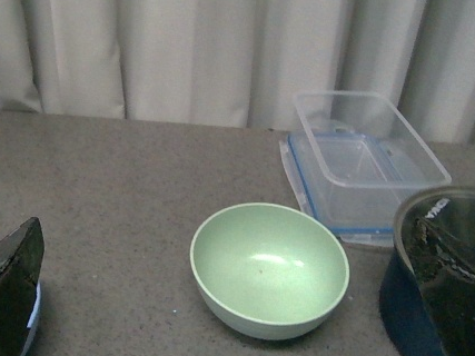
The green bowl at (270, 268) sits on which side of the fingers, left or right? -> right
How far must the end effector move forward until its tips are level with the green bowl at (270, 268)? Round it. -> 23 centimetres
